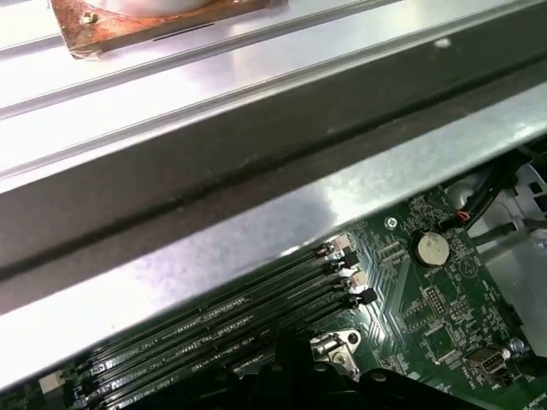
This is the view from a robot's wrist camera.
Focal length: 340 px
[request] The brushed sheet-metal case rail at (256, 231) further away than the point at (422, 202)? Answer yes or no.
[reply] No
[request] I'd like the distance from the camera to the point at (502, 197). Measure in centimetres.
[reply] 24 cm
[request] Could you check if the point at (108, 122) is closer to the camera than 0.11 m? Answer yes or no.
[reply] No
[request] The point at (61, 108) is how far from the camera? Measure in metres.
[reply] 0.21 m
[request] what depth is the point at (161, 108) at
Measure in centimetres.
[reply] 22 cm
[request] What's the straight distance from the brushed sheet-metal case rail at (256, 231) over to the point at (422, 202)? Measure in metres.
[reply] 0.20 m
